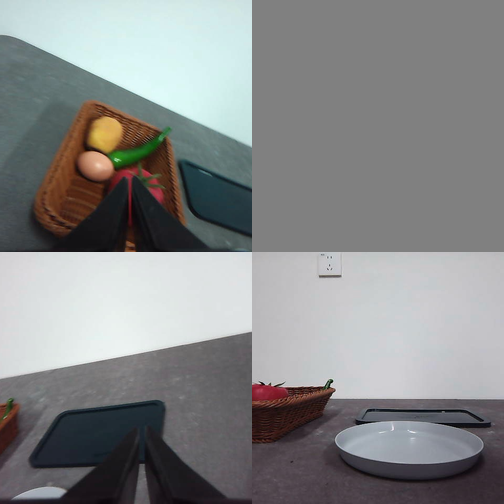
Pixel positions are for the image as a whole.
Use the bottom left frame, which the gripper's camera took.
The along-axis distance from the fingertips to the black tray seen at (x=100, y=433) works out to 303 millimeters.
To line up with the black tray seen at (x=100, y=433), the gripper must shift left.
